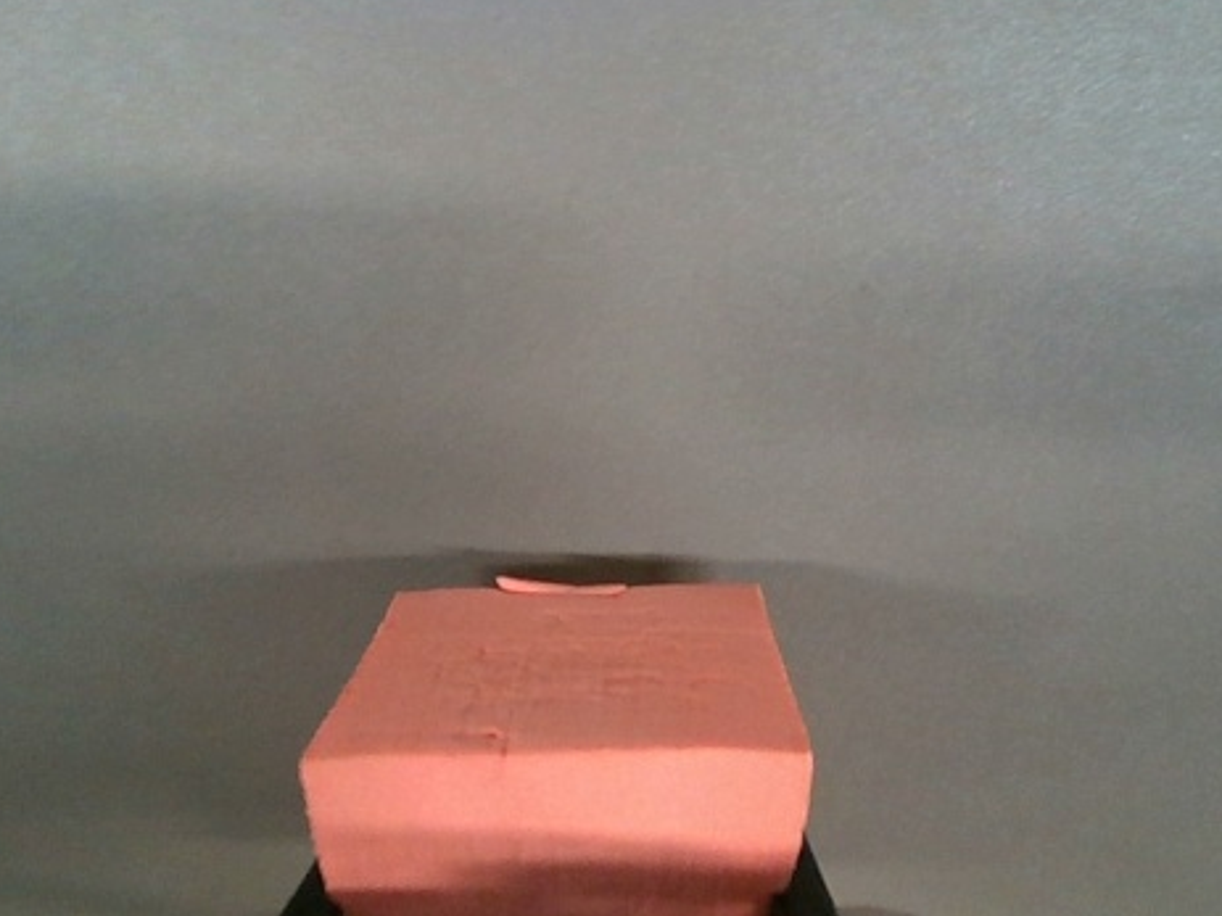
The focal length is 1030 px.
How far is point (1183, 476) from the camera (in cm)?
20.1
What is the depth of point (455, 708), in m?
0.131
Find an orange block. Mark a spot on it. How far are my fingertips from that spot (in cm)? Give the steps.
Where the fingertips would meet: at (572, 848), depth ≈ 16.4 cm
Orange block: at (560, 777), depth ≈ 12.1 cm
Forward = object depth - fingertip depth = 12.1 - 16.4 = -4.3 cm
Right of the fingertips ≈ 0.1 cm
Down from the fingertips ≈ -2.4 cm
Distance = √(forward² + right² + down²) = √((-4.3)² + 0.1² + (-2.4)²) = 4.9 cm
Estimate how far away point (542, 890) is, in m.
0.126
